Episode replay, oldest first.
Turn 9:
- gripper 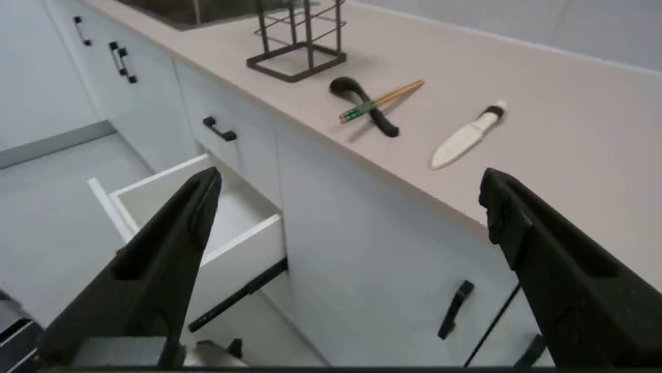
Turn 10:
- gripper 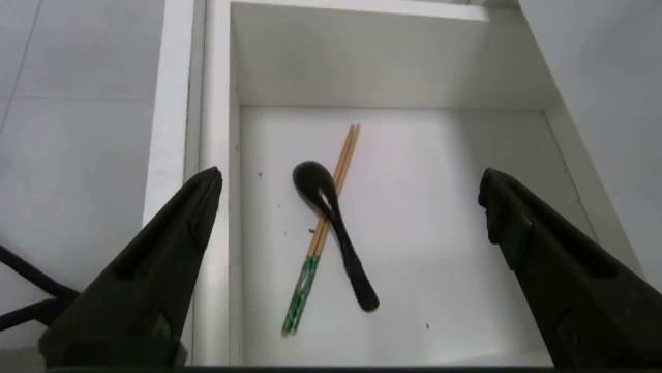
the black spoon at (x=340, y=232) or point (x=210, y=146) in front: point (x=210, y=146)
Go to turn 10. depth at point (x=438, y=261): 35.0 cm
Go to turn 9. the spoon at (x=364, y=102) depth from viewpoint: 46.7 cm
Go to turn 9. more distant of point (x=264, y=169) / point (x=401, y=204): point (x=264, y=169)
